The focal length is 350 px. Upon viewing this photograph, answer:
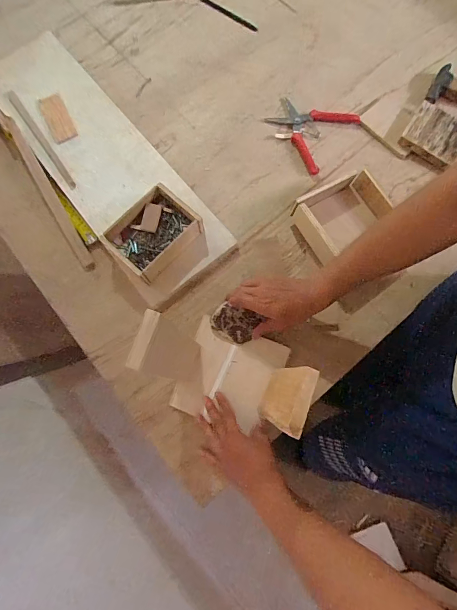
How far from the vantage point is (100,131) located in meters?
0.694

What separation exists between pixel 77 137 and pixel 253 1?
50.3 centimetres

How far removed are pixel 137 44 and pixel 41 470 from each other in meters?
1.035

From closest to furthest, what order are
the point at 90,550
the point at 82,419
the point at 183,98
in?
the point at 183,98 → the point at 90,550 → the point at 82,419

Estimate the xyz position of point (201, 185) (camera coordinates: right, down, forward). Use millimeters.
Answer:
(-51, -229, 661)

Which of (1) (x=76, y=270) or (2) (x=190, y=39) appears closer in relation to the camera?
(1) (x=76, y=270)

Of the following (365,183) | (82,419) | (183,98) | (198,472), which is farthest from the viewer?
(82,419)

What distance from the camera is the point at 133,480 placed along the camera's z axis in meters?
1.002

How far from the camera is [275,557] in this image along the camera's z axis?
102.4cm

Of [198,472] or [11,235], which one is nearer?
[198,472]

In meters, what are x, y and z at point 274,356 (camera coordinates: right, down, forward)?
(0.078, 0.086, 0.583)

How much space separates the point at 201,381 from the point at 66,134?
1.808 feet

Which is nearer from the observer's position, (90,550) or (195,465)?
(195,465)

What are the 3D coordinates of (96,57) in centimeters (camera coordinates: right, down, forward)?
(-28.2, -53.1, 74.0)

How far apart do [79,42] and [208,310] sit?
26.28 inches

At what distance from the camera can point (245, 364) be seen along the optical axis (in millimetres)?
579

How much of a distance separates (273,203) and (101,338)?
39.7 centimetres

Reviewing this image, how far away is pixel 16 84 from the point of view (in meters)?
0.724

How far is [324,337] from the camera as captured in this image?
593 millimetres

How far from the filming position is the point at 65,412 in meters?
1.012

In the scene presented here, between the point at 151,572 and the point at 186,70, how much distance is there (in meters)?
1.179

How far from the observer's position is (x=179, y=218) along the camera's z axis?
608 millimetres

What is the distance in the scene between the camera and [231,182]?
2.197ft
